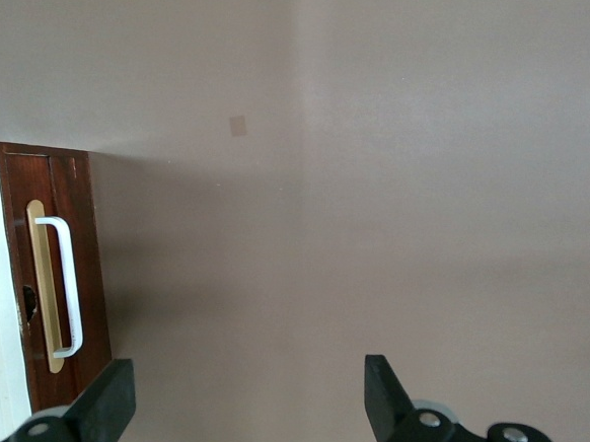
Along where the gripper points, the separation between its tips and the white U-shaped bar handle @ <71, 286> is 0.287 m.
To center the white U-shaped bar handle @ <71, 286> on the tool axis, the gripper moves 0.226 m to the left and 0.075 m down.
